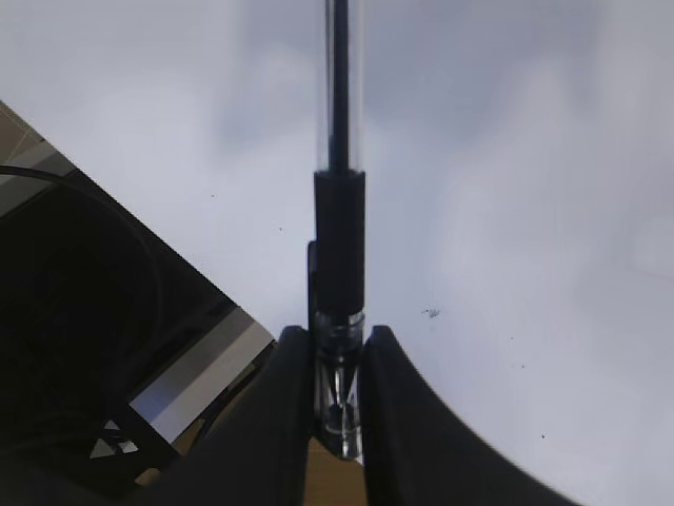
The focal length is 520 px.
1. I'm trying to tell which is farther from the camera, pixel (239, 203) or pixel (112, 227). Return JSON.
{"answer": "pixel (112, 227)"}
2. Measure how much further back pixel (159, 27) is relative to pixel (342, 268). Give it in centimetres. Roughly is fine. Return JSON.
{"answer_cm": 15}
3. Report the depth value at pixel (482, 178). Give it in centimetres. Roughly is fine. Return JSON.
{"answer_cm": 26}
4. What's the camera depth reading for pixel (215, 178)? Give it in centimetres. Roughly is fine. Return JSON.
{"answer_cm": 27}
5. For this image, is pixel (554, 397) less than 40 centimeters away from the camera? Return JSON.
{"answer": true}
